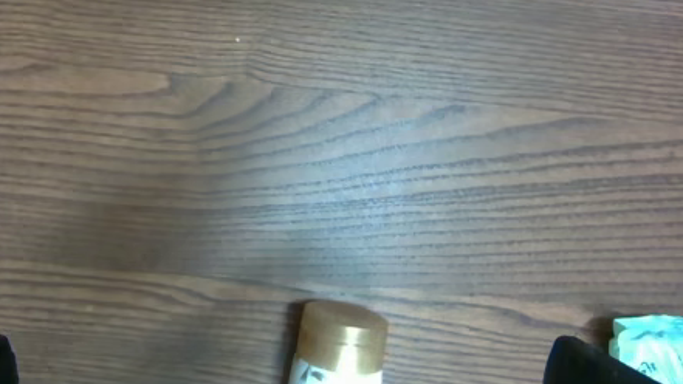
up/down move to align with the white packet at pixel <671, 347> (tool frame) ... down by 14.0 centimetres
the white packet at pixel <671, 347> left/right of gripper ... right
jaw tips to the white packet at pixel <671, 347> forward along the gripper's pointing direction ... 15.0 centimetres
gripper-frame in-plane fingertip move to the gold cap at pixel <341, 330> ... right by 3.6 centimetres, down by 10.9 centimetres
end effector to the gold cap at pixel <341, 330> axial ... 13.1 centimetres
